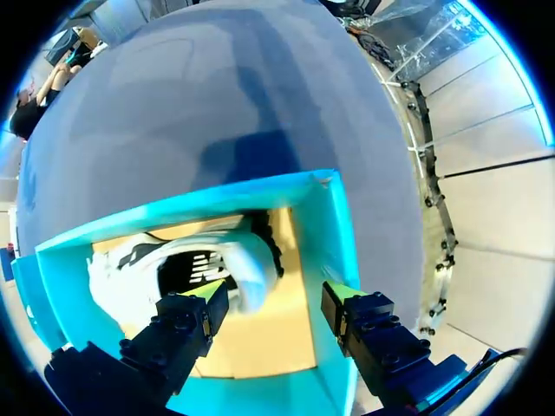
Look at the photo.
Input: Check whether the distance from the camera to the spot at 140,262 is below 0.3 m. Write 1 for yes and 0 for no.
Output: 1
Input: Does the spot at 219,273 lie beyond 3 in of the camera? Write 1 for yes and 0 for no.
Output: 1
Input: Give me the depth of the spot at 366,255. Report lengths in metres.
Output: around 0.243 m
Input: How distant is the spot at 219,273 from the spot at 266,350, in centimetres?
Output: around 16.1 cm
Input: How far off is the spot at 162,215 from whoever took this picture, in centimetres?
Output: around 9.3 cm
